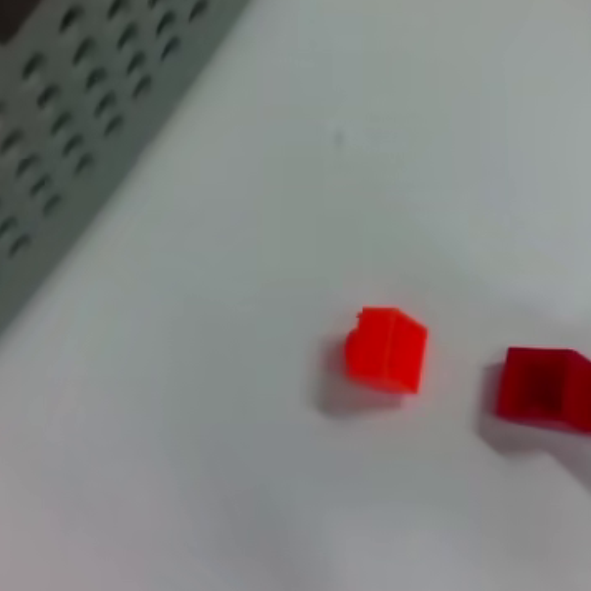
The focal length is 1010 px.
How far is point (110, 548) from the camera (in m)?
0.222
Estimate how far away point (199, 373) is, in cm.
23.1
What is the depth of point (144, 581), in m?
0.220
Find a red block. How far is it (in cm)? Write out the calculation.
Position in the image: (386, 341)
Edges: (379, 389), (390, 308)
Size in pixels = sqrt((390 - 379)**2 + (389 - 308)**2) = 82 px
True size ~ 1.8 cm
Distance = focal length * true size / size in pixels = 1010 * 1.8 / 82 = 22.2 cm
